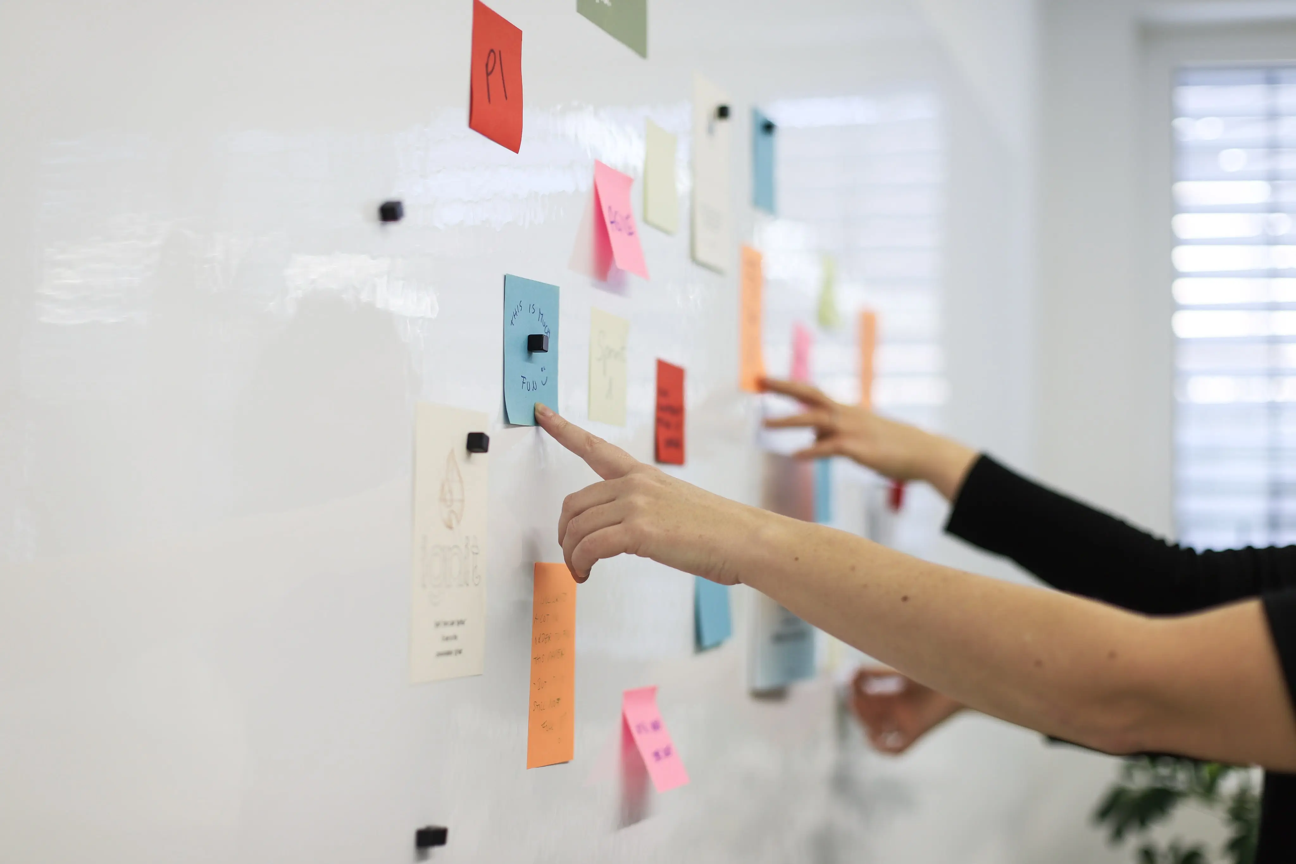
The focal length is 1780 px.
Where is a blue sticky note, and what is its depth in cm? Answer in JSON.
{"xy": [517, 354], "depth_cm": 130.1}
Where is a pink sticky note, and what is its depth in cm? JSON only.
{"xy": [618, 218], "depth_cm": 144.0}
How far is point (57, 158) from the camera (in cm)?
97.2
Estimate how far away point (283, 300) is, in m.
1.092
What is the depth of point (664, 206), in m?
1.535
